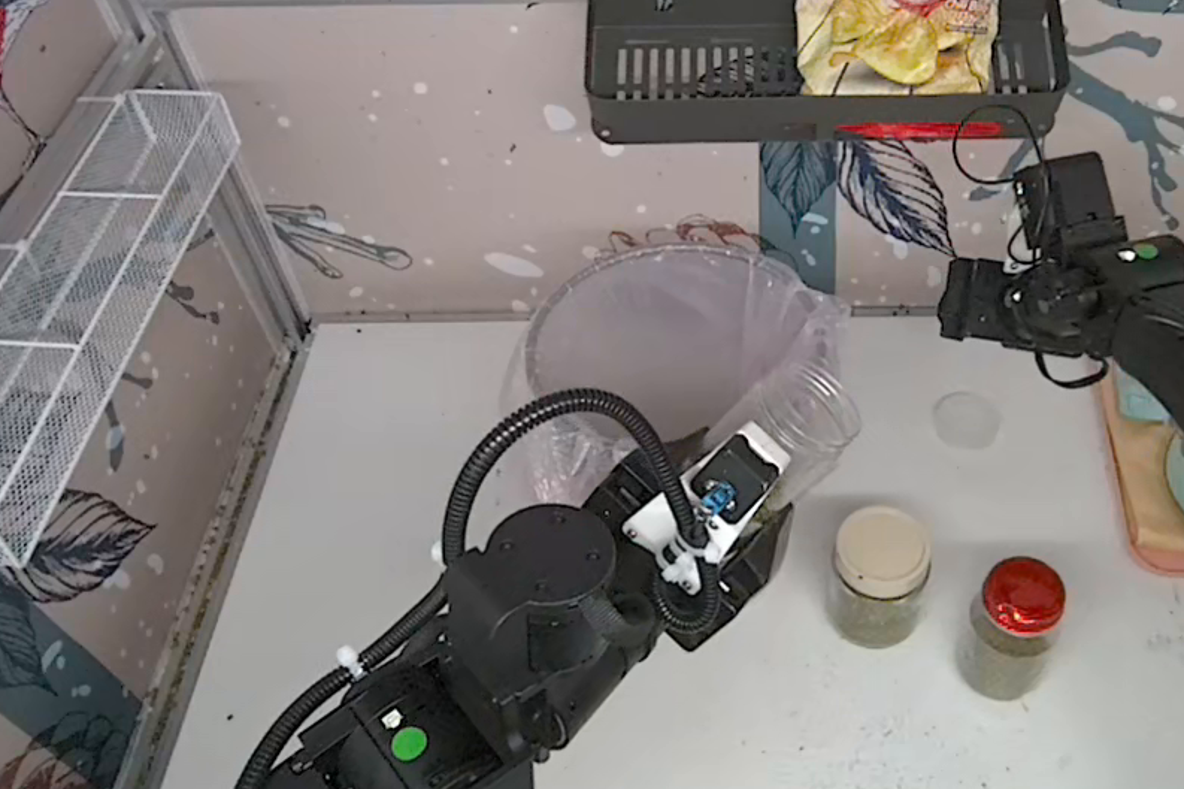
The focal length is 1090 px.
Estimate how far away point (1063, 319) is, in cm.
73.9
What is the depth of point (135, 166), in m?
0.930
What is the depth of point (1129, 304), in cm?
69.1
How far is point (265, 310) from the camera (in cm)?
123.5
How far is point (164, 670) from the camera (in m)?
1.017
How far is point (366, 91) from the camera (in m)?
1.076
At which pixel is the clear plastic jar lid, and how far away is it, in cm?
(963, 420), 115.4 cm
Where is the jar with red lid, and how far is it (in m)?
(1013, 626), 0.849 m
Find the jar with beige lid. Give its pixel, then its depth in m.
(881, 559), 0.901 m
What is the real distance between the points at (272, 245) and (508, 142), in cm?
30.8
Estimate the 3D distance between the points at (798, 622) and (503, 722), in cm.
53.0
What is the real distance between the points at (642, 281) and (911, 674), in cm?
41.6
